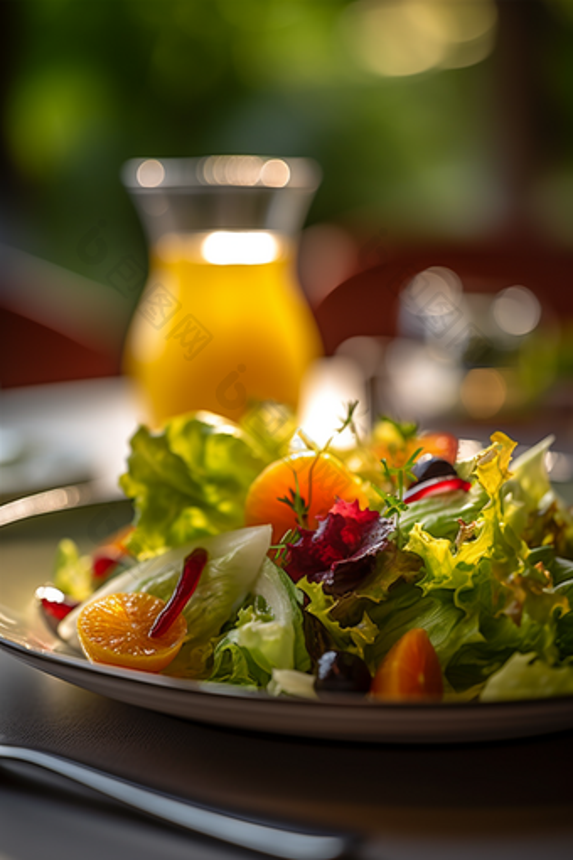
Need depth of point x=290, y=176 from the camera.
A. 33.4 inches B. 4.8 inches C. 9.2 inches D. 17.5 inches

A. 33.4 inches

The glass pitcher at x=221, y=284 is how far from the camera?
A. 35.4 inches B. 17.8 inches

A. 35.4 inches

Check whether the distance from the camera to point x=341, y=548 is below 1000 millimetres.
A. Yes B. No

A. Yes

